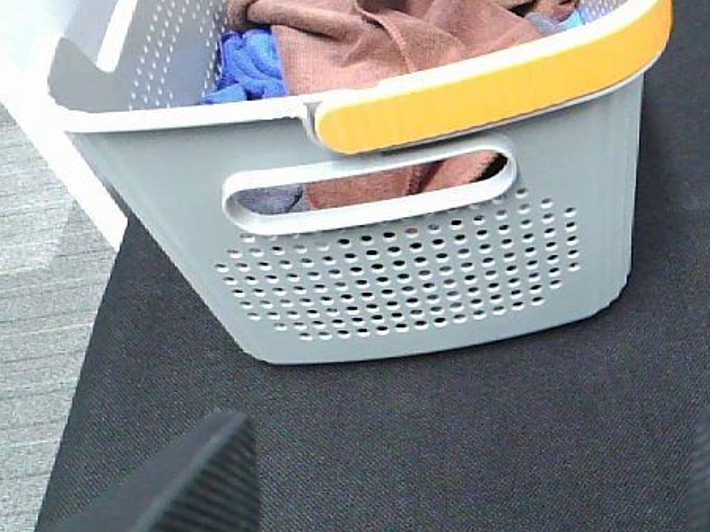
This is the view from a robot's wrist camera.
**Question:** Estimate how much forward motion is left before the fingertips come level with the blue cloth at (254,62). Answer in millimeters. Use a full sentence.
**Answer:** Only counting the approach direction, the blue cloth at (254,62) is forward of the fingertip plane by 410mm.

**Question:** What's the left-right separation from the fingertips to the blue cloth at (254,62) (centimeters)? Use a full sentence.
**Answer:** The side offset from the fingertips to the blue cloth at (254,62) works out to 13.2cm to the left.

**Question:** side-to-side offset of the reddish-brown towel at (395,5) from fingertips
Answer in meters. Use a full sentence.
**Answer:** To line the gripper up with the reddish-brown towel at (395,5), it needs to move 0.042m to the left.

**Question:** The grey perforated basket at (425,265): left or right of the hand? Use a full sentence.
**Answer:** The grey perforated basket at (425,265) is positioned to the gripper's left.

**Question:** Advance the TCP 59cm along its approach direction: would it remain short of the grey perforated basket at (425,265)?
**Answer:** no

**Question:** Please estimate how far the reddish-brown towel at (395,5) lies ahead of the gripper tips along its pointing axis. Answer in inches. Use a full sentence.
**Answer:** The approach depth from the fingertips to the reddish-brown towel at (395,5) is about 16.7in.

